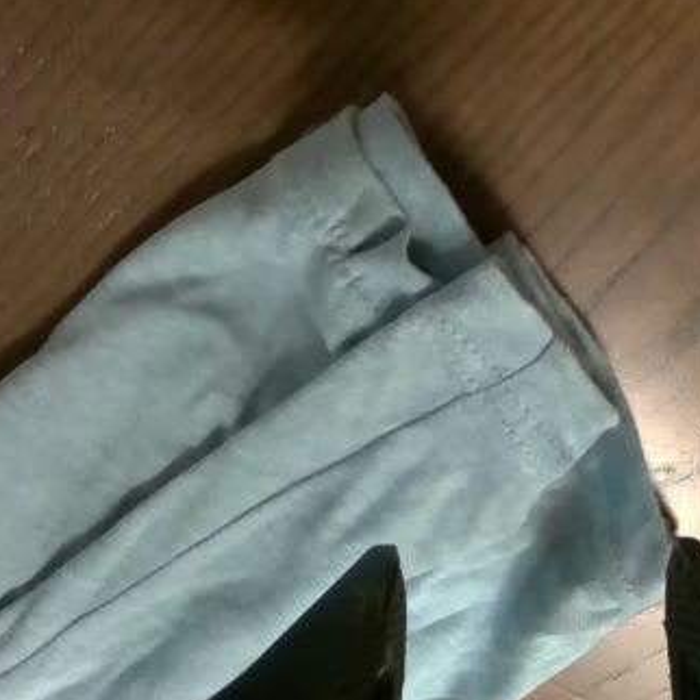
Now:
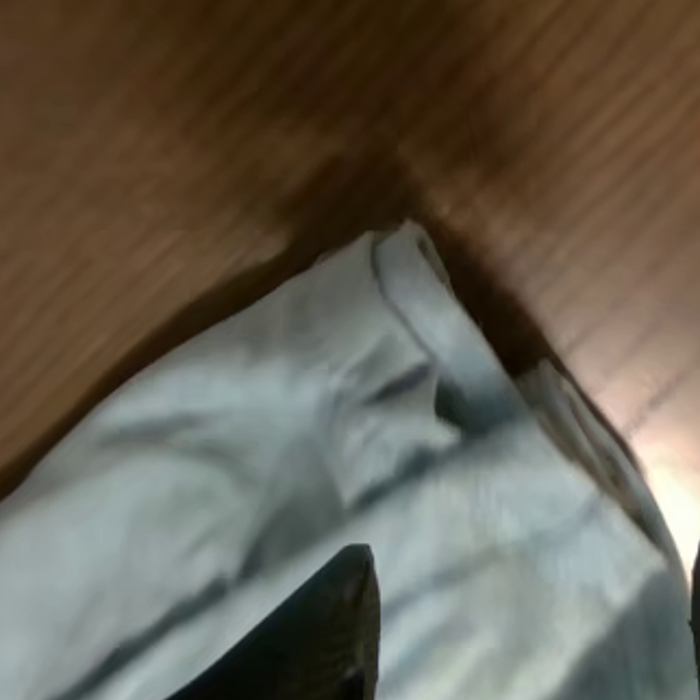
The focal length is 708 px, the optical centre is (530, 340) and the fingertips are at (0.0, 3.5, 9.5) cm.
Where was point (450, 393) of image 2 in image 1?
[422, 247]
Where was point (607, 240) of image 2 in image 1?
[564, 127]
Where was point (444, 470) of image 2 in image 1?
[417, 311]
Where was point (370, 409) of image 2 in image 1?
[352, 260]
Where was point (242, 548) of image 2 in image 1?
[239, 399]
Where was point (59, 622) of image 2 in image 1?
[78, 469]
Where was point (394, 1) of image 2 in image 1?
out of view
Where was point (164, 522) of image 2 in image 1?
[170, 375]
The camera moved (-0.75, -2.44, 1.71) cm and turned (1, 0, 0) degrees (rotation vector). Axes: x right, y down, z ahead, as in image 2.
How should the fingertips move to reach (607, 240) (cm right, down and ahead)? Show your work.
In image 1: (564, 127)
Lens distortion: small
Corrected for the turn = (564, 127) rotated by (-1, 0, 0) degrees = (564, 140)
Shift in y = 140 - 240 = -100 px
Pixels from centre = 140 - 340 = -200 px
Depth = (focal length × move down - pixels from centre × move ahead) / shift = (708 × (-2.44) - (-200) × 1.71) / (-100) = (-1727.52 - (-342)) / (-100) = -1385.52 / (-100) = 13.9 cm
Right of the camera = (x - centre x) × depth / focal length = (607 - 530) × 13.9 / 708 = 1.5 cm
Down from the camera = (y - centre y) × depth / focal length = (240 - 340) × 13.9 / 708 = -2.0 cm
Offset = (right, down, depth) - fingertips = (1.5, -2.0, 13.9) - (0.0, 3.5, 9.5) = (1.5, -5.5, 4.4) cm
Between the fingers? no
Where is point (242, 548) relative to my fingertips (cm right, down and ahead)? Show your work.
In image 1: (239, 399)
Lens distortion: small
Corrected for the turn = (239, 399) rotated by (-1, 0, 0) degrees = (239, 411)
Shift in y = 411 - 548 = -137 px
Pixels from centre = 411 - 340 = 71 px
Depth = (focal length × move down - pixels from centre × move ahead) / shift = (708 × (-2.44) - 71 × 1.71) / (-137) = (-1727.52 - 121.41) / (-137) = -1848.93 / (-137) = 13.5 cm
Right of the camera = (x - centre x) × depth / focal length = (242 - 530) × 13.5 / 708 = -5.5 cm
Down from the camera = (y - centre y) × depth / focal length = (548 - 340) × 13.5 / 708 = 4.0 cm
Offset = (right, down, depth) - fingertips = (-5.5, 4.0, 13.5) - (0.0, 3.5, 9.5) = (-5.5, 0.5, 4.0) cm
Between the fingers? no
